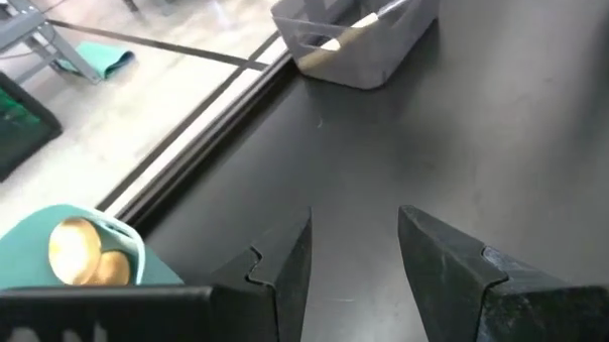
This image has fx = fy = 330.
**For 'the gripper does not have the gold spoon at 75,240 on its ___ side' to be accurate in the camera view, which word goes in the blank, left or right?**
Right

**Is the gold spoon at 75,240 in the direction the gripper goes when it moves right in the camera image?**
No

